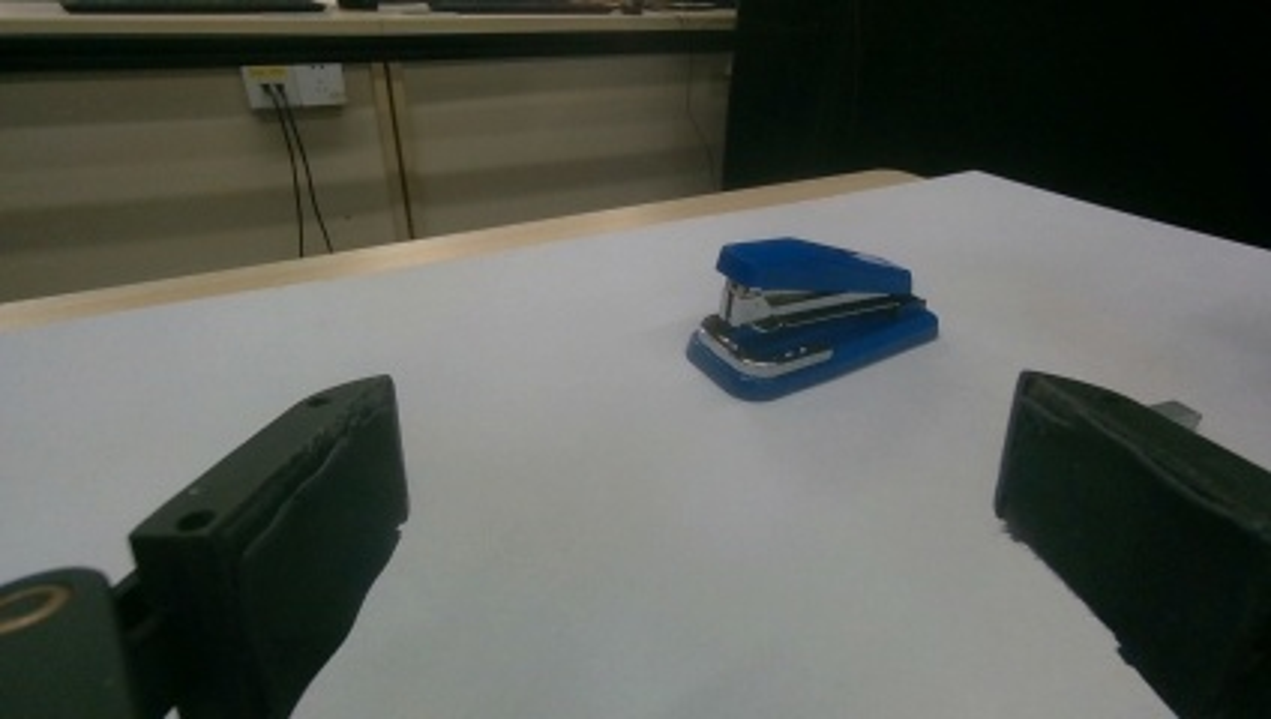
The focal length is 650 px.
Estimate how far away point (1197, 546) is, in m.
0.06
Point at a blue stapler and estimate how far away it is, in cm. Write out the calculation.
Pixel: (822, 313)
Edges: (690, 344), (901, 267)
Apparent span = sqrt((901 - 690)^2 + (344 - 267)^2) = 225 px
Real span ≈ 11.5 cm
Depth = focal length * real span / apparent span = 650 * 11.5 / 225 = 33.2 cm
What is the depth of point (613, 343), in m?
0.33
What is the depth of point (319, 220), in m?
1.34
